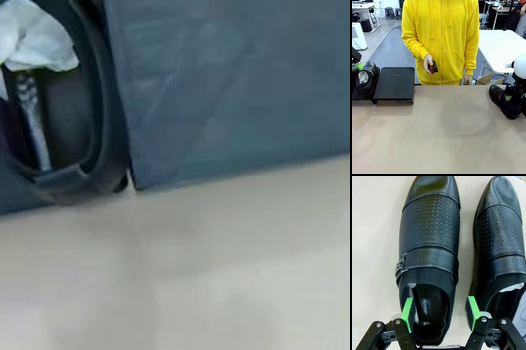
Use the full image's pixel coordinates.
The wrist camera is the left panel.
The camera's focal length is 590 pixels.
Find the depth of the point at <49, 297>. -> That's 0.452 meters.
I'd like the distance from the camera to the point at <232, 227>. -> The point at <232, 227> sits about 0.461 meters away.
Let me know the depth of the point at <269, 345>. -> The camera is 0.445 meters from the point at <269, 345>.
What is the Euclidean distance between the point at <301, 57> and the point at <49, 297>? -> I'd say 0.262 meters.
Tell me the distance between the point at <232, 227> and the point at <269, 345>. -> 0.098 meters or so.
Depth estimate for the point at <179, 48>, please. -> 0.400 meters or so.
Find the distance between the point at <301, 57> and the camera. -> 0.404 meters.
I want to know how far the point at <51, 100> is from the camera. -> I'd estimate 0.351 meters.
